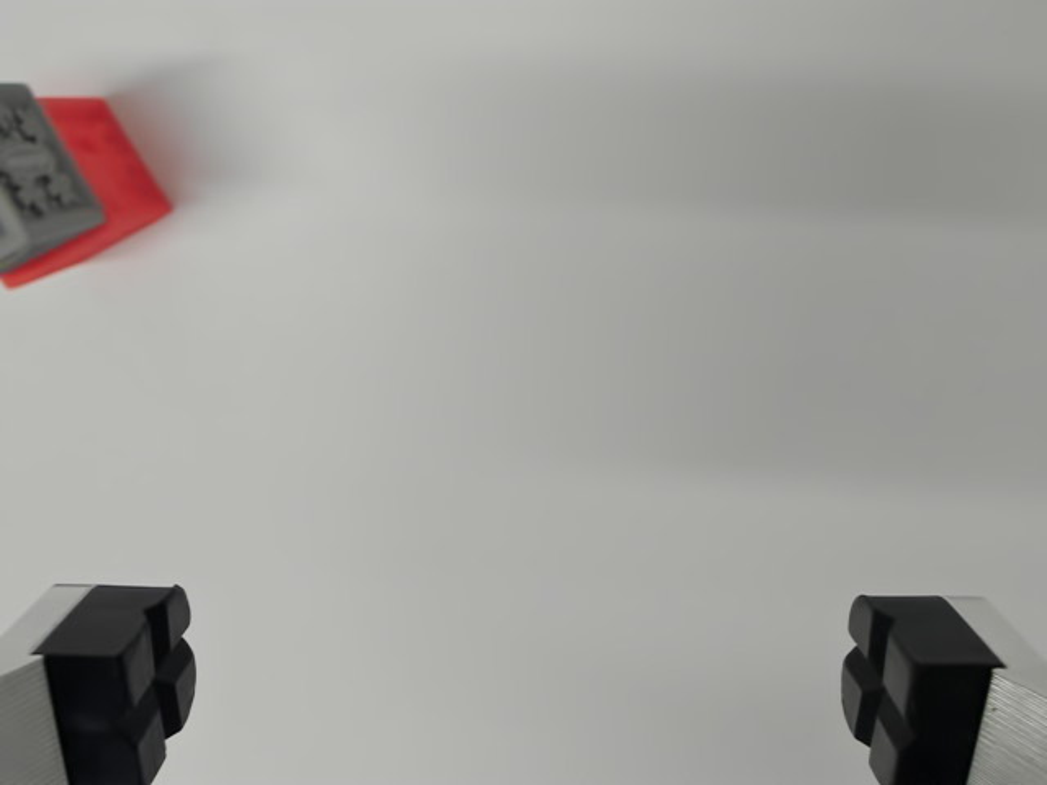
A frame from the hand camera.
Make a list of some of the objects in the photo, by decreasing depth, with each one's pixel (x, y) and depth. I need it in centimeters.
- red square block: [131, 200], 33.7 cm
- gray embossed block: [46, 201], 28.1 cm

